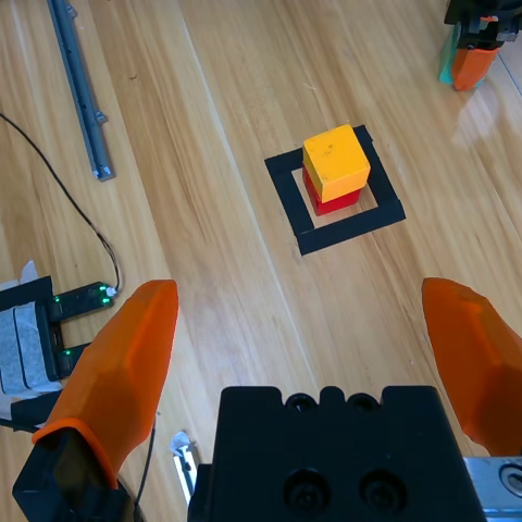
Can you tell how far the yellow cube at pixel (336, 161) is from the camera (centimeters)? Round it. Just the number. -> 32
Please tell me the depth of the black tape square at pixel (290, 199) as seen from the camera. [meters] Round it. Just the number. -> 0.40
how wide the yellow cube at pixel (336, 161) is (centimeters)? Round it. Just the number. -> 4
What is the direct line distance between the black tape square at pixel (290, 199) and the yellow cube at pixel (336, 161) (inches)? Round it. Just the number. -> 3
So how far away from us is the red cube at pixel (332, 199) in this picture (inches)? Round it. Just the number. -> 14
